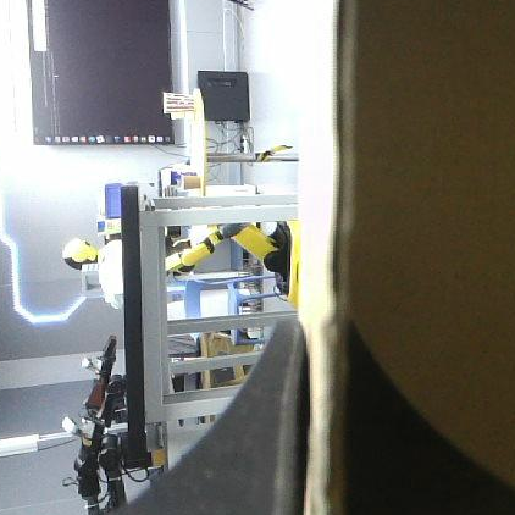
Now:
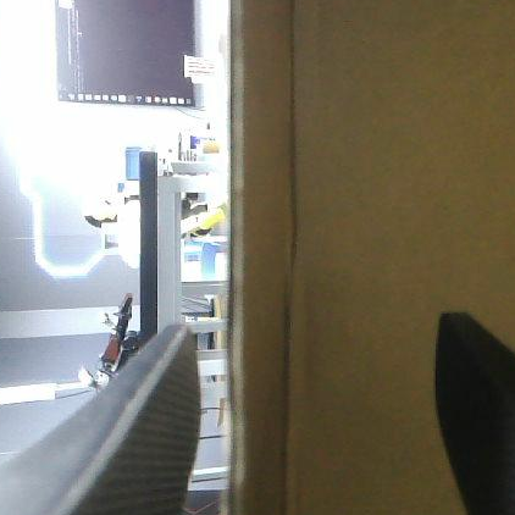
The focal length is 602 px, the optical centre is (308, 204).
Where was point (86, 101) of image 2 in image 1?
[62, 144]
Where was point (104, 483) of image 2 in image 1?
on the gripper
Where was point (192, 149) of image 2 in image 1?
[172, 185]
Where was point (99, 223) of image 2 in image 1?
[79, 265]
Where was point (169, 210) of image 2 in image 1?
[152, 246]
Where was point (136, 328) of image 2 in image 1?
[120, 372]
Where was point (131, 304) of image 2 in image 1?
[114, 347]
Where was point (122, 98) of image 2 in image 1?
[100, 138]
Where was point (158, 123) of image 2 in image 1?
[136, 162]
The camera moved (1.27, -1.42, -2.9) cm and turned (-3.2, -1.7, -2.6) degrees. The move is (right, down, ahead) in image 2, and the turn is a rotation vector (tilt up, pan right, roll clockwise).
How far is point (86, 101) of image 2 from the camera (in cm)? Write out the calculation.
In image 1: (62, 144)
Lens distortion: small
Corrected for the turn = (62, 144) rotated by (3.2, 1.7, 2.6) degrees = (85, 100)
Parallax in x = 85 - 86 = -1 px, too small to triangulate
Estimated depth: about 477.0 cm
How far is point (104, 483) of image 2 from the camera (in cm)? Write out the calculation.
In image 1: it moves with the camera, so can't triangulate
Estimated depth: about 7.0 cm
